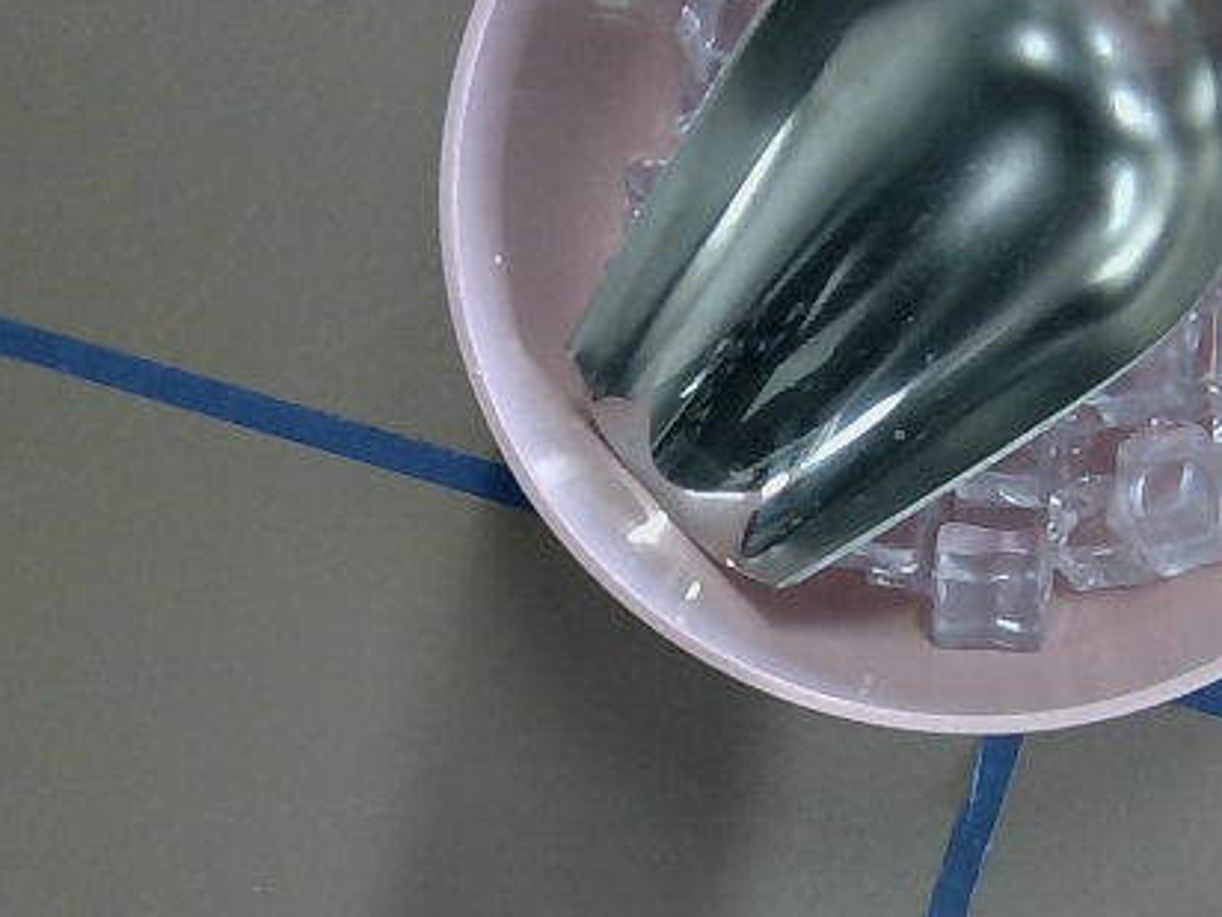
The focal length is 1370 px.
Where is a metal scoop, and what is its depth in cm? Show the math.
Position in the image: (959, 179)
Edges: (743, 47), (1161, 335)
Size in the image = sqrt((1161 - 743)^2 + (335 - 47)^2) = 508 px
Physical size ≈ 9.7 cm
Distance = focal length * physical size / size in the image = 1370 * 9.7 / 508 = 26.2 cm
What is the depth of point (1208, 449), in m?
0.294
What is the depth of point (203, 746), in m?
0.375
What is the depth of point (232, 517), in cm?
37.1
